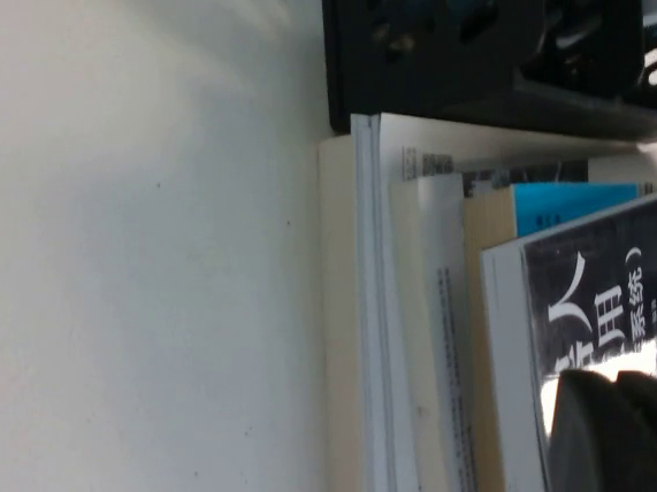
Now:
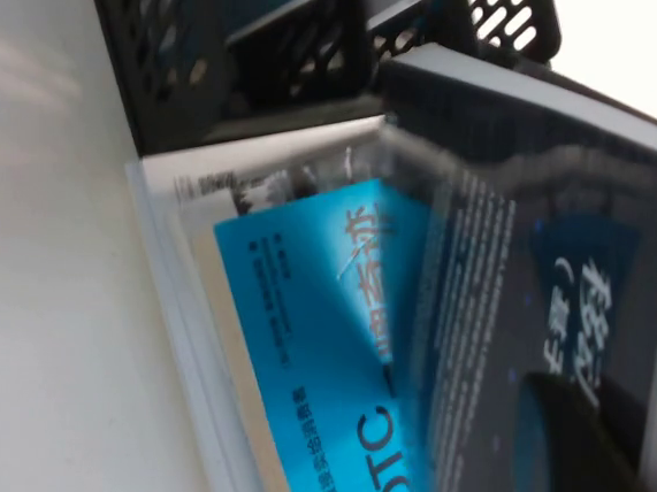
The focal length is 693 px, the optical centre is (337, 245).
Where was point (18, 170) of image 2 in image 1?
[215, 94]
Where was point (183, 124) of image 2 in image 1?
[439, 83]
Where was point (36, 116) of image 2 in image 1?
[243, 37]
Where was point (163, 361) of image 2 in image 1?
[314, 365]
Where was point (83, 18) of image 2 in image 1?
out of view
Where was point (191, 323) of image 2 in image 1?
[393, 324]
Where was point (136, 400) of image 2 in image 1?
[280, 406]
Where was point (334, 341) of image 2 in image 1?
hidden
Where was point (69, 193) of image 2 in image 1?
[259, 138]
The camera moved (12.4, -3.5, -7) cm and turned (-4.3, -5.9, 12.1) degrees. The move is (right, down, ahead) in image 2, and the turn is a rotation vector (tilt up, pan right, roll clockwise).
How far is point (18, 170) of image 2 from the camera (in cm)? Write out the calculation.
In image 1: (215, 94)
Lens distortion: small
With the camera's turn undone = (215, 94) rotated by (4.3, 5.9, -12.1) degrees = (251, 63)
Disparity in x = 251 - 18 = 233 px
Pixels from centre = 251 - 337 = -86 px
Depth = (focal length · move right - pixels from centre · move ahead) / disparity = (693 · 12.4 - (-86) · (-7)) / 233 = (8593.2 - 602) / 233 = 7991.2 / 233 = 34.3 cm
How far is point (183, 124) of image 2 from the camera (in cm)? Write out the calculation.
In image 1: (439, 83)
Lens distortion: small
With the camera's turn undone = (439, 83) rotated by (4.3, 5.9, -12.1) degrees = (472, -3)
Disparity in x = 472 - 183 = 289 px
Pixels from centre = 472 - 337 = 135 px
Depth = (focal length · move right - pixels from centre · move ahead) / disparity = (693 · 12.4 - 135 · (-7)) / 289 = (8593.2 - (-945)) / 289 = 9538.2 / 289 = 33.0 cm
